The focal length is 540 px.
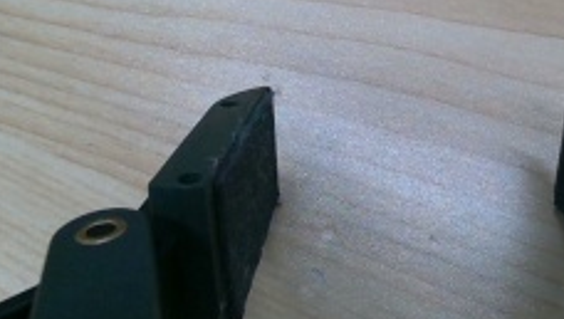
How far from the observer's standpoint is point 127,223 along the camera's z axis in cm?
6.8

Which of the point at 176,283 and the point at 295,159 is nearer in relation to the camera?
the point at 176,283

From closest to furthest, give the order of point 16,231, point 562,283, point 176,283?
point 176,283 < point 562,283 < point 16,231

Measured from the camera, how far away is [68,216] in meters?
0.115

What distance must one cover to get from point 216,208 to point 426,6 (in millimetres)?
82

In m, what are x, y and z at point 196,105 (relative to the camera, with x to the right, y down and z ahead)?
(-0.018, -0.012, 0.121)

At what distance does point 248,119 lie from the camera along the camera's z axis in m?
0.083

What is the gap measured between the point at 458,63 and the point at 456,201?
0.033 meters

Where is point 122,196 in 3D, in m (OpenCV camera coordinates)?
(-0.031, 0.007, 0.115)

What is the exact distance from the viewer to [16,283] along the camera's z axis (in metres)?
0.111

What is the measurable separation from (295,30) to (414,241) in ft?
0.185

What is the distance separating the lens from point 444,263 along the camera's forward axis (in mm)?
99

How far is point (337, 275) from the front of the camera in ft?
0.333

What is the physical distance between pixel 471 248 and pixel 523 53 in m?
0.048

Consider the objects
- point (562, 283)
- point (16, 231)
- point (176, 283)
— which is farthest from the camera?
point (16, 231)

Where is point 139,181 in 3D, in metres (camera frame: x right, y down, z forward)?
(-0.028, 0.004, 0.115)

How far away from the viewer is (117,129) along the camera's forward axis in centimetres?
12.1

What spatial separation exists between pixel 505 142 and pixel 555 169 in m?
0.011

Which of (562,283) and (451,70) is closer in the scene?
(562,283)

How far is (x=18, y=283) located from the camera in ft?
0.363

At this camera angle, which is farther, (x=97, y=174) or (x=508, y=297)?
(x=97, y=174)

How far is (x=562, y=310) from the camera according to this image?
92 millimetres

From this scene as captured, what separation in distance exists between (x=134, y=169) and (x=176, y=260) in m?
0.050
